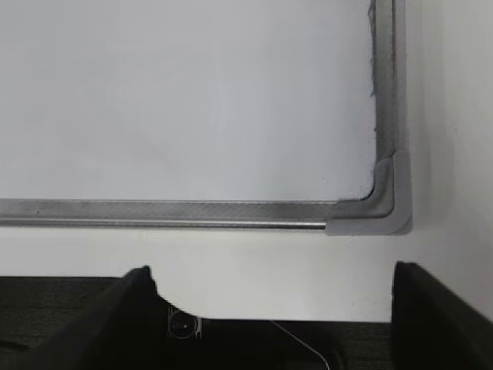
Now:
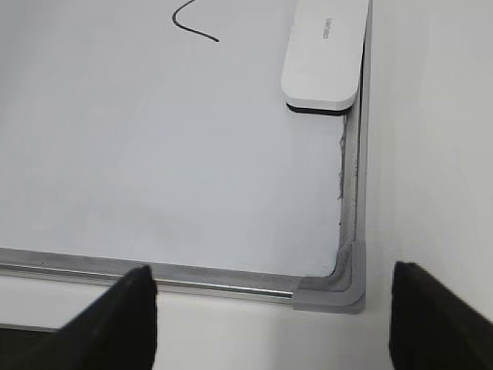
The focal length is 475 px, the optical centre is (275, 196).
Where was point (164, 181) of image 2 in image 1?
[153, 93]
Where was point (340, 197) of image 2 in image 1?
[373, 93]
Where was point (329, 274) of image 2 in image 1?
[367, 195]
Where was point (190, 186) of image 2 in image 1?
[186, 98]
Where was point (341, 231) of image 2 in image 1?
[377, 139]
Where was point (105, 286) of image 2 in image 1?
[113, 230]
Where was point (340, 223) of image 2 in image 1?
[375, 129]
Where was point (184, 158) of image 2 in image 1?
[172, 59]
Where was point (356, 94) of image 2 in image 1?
out of view
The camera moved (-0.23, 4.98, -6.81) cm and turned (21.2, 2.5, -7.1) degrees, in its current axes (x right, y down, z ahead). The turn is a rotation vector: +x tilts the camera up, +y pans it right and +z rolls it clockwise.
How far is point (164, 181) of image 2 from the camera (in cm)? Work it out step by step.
Match in image 1: (153, 93)
Lens distortion: small
Corrected for the turn = (153, 93) rotated by (-21.2, -2.5, 7.1) degrees = (135, 255)
Parallax in y = 255 - 181 = 74 px
Pixels from centre = 255 - 196 = 59 px
Depth = (focal length × move down - pixels from centre × move ahead) / parallax = (475 × 4.98 - 59 × (-6.81)) / 74 = (2365.5 - (-401.79)) / 74 = 2767.29 / 74 = 37.4 cm
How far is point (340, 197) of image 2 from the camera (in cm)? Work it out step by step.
Match in image 1: (373, 93)
Lens distortion: small
Corrected for the turn = (373, 93) rotated by (-21.2, -2.5, 7.1) degrees = (352, 282)
Parallax in y = 282 - 197 = 85 px
Pixels from centre = 282 - 196 = 86 px
Depth = (focal length × move down - pixels from centre × move ahead) / parallax = (475 × 4.98 - 86 × (-6.81)) / 85 = (2365.5 - (-585.66)) / 85 = 2951.16 / 85 = 34.7 cm
